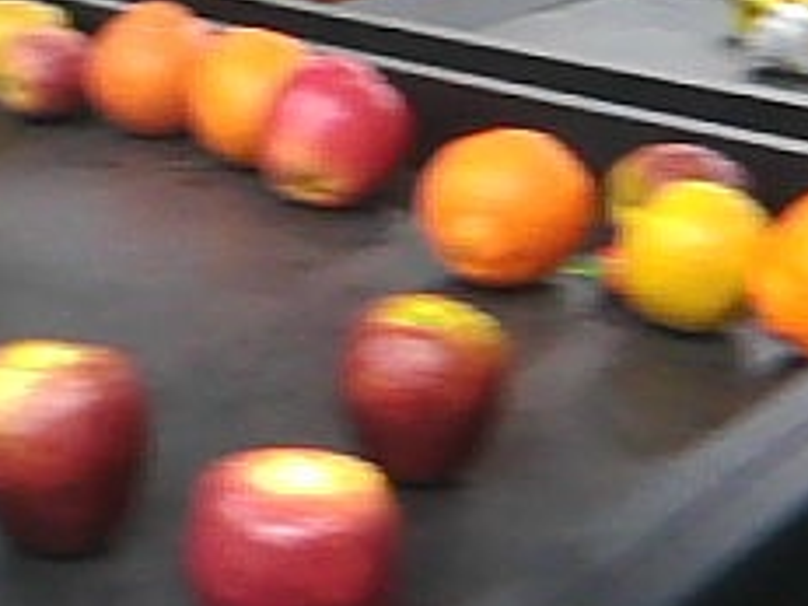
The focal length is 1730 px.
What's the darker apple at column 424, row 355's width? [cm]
Around 6.9 centimetres across.
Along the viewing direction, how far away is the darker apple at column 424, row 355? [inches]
Roughly 28.9 inches.
